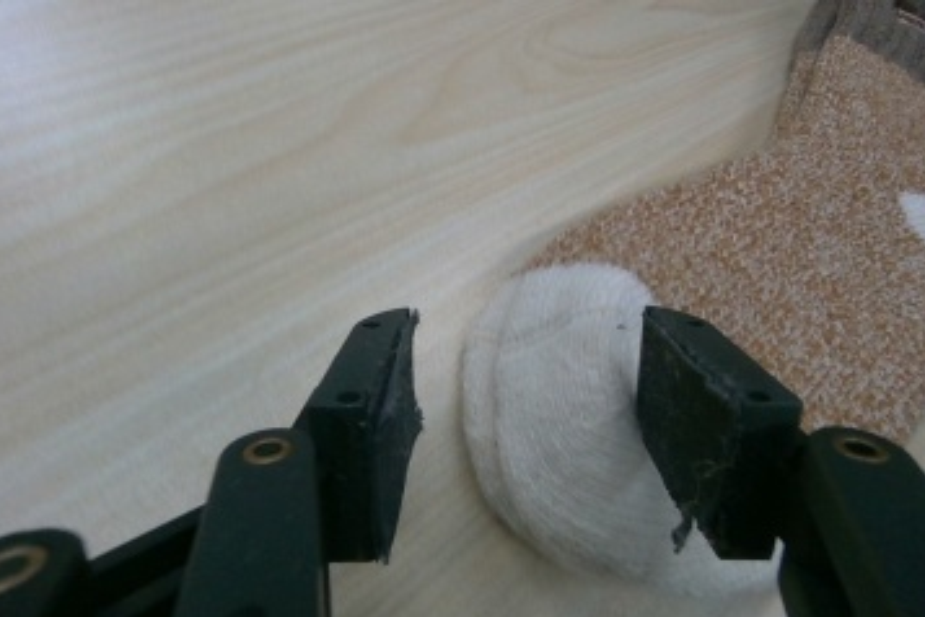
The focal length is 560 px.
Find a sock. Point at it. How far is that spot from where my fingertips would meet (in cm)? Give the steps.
Where the fingertips would meet: pixel (530, 348), depth ≈ 11.4 cm
Sock: pixel (843, 244), depth ≈ 19.6 cm
Forward = object depth - fingertip depth = 19.6 - 11.4 = 8.2 cm
Right of the fingertips ≈ 11.7 cm
Down from the fingertips ≈ -3.1 cm
Straight-line distance = sqrt(forward^2 + right^2 + down^2) = sqrt(8.2^2 + 11.7^2 + (-3.1)^2) = 14.6 cm
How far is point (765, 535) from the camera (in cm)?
7.4
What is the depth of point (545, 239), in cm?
17.4
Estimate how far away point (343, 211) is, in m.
0.159
